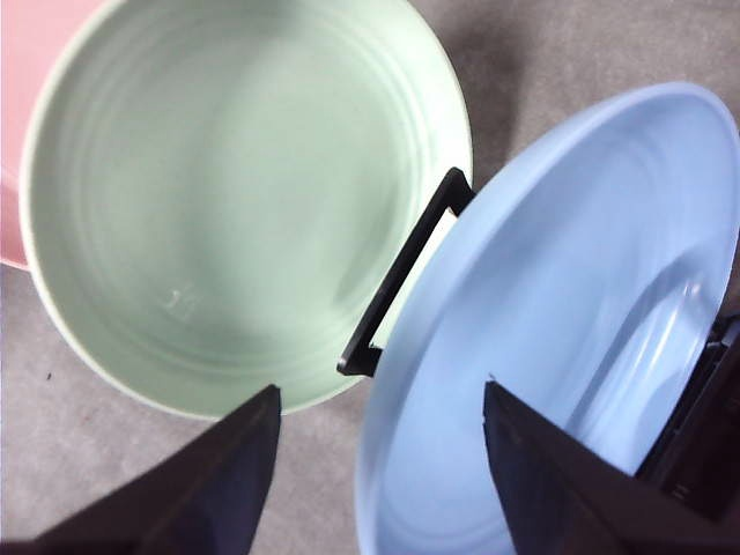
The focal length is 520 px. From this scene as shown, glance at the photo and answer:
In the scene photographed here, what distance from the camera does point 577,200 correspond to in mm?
166

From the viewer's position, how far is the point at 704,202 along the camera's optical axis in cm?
19.3

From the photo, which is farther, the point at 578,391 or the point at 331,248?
the point at 331,248

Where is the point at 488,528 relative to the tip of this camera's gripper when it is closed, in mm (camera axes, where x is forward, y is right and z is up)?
(71, 40, -64)

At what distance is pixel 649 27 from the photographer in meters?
0.290

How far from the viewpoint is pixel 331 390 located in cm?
26.4

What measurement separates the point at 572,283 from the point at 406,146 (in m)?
0.116

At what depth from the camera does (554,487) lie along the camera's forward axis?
0.081 m

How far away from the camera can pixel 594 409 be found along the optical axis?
23.5 centimetres

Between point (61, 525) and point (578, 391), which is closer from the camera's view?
point (61, 525)

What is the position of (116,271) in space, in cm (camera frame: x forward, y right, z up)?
(20.6, -10.3, 0.2)

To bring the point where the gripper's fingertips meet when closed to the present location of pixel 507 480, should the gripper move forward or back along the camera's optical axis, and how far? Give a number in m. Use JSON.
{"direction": "back", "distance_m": 0.020}

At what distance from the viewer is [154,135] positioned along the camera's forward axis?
0.664 feet

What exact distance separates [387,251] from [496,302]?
0.114 metres

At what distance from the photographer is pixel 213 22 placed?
19.7 cm

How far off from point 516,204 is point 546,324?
0.092m

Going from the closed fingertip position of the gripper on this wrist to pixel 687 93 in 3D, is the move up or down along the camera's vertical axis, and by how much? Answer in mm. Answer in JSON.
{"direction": "up", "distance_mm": 79}

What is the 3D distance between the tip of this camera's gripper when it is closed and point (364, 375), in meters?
0.129

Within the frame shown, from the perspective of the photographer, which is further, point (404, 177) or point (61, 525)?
point (404, 177)

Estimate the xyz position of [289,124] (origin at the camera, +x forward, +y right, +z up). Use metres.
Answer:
(0.235, -0.040, 0.068)

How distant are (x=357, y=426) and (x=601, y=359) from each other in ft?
0.458

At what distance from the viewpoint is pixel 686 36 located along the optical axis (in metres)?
0.285

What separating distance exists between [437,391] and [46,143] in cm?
15.0

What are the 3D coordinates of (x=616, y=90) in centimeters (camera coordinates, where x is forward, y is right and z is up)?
(29.0, 13.1, 10.3)

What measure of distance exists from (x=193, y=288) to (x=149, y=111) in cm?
7.6

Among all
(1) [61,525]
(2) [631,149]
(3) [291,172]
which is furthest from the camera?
(3) [291,172]

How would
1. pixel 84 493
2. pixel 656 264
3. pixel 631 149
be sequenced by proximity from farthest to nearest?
pixel 84 493
pixel 656 264
pixel 631 149
